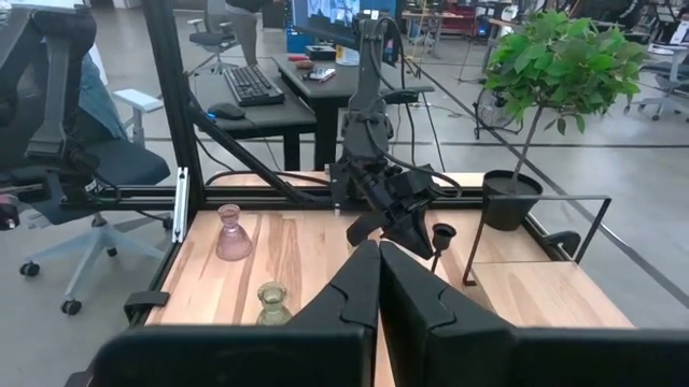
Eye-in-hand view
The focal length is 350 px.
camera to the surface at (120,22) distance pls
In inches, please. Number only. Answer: 207.3
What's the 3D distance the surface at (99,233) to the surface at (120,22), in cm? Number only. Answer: 505.8
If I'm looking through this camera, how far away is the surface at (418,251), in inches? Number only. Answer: 19.8
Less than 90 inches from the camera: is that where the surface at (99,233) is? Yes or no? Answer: Yes.
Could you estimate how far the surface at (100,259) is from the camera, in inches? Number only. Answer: 70.4
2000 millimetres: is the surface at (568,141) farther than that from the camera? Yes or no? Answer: Yes.
